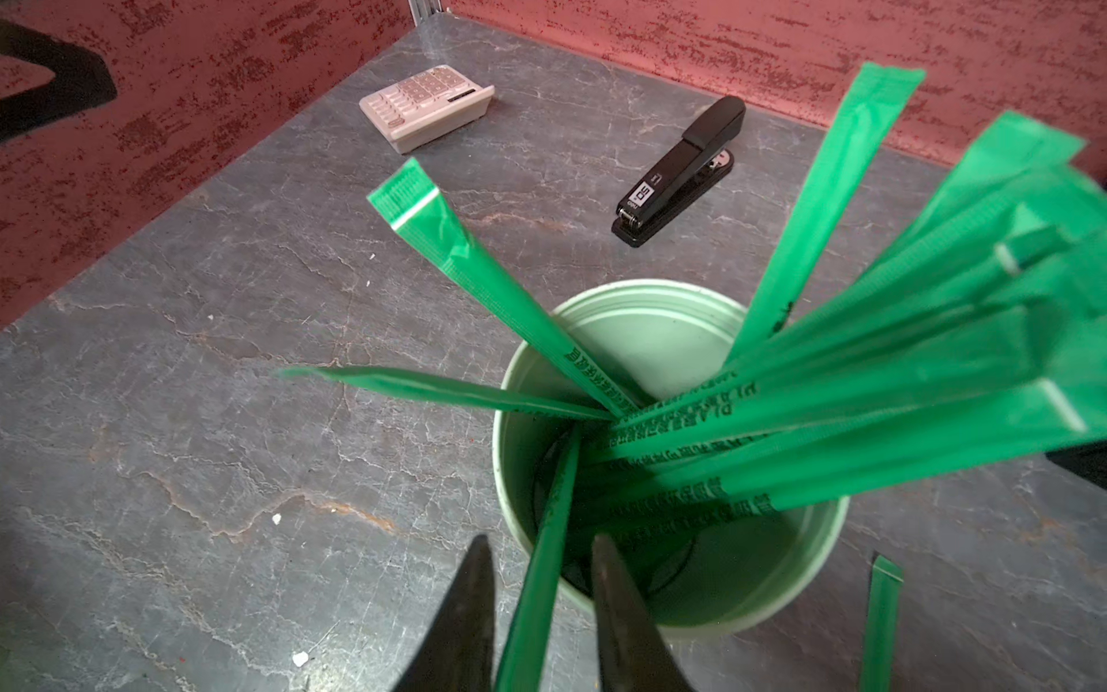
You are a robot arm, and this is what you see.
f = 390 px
Q: With image x growing to the right, if the target is the stapler and the gripper is at the straw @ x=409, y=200, is the error (target x minus gripper x) negative or positive?
A: positive
Q: Would a person facing the camera see the stapler to the right of the straw?
A: no
Q: If the straw and the stapler swapped places, would the straw end up farther from the camera than it is now?
A: yes
